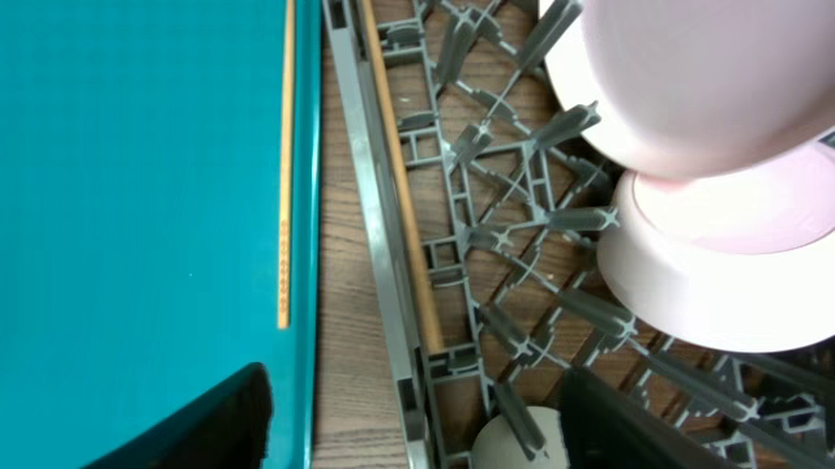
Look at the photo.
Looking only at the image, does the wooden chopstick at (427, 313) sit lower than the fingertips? no
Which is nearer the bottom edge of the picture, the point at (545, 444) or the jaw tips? the point at (545, 444)
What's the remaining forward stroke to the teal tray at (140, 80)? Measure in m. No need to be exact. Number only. 0.23
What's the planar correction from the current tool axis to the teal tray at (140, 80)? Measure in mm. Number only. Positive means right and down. (-187, -47)
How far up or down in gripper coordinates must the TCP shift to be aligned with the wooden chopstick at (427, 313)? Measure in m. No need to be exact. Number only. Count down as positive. 0.08
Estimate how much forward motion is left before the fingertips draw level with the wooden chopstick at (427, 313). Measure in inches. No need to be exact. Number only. 6
